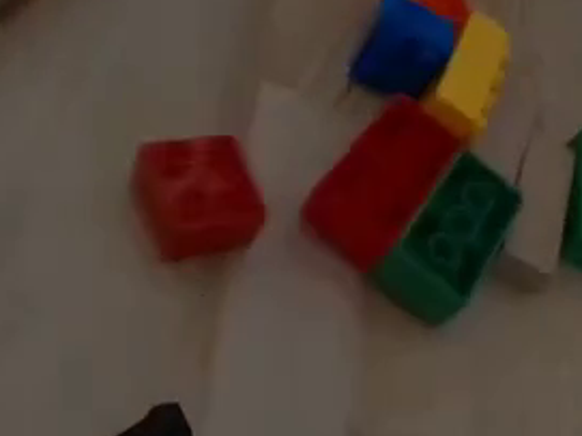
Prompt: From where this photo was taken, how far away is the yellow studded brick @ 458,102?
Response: about 10.5 inches

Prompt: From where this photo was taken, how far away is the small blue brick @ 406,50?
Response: about 10.8 inches

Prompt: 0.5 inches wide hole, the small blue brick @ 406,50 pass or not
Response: no

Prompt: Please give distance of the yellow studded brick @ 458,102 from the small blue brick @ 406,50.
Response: about 1.2 inches

